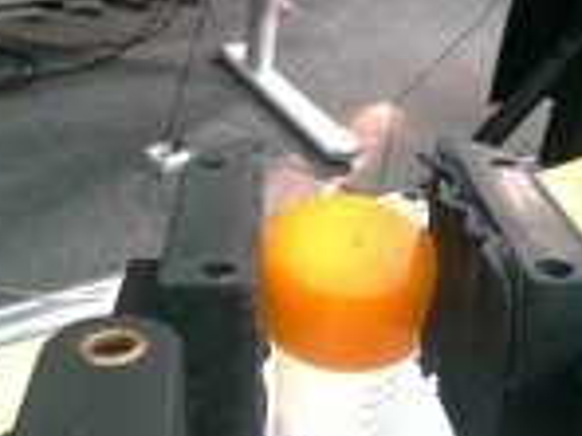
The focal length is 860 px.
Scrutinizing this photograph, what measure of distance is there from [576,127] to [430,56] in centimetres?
57.6

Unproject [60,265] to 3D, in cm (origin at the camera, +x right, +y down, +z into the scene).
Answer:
(-36.7, 7.4, 135.5)

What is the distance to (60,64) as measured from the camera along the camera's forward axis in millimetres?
1902

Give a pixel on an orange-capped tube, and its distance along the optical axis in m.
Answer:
(340, 288), 0.090 m

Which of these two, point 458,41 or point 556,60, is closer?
point 556,60

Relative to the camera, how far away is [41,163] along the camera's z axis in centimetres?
157.9

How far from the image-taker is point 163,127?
1.726 meters

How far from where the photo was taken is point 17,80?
5.995ft

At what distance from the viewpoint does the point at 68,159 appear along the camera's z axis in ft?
5.264

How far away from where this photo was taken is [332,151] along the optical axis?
1.644 meters

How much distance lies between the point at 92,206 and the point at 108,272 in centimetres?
18.3

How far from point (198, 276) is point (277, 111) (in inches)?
68.60

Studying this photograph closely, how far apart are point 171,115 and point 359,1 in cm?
84.2

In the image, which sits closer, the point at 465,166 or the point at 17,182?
the point at 465,166

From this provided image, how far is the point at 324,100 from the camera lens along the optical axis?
1884 millimetres

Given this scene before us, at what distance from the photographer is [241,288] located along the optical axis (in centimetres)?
7.6

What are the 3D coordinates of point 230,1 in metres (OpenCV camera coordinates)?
(-0.166, -0.587, 2.291)

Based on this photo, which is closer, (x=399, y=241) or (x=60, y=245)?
(x=399, y=241)
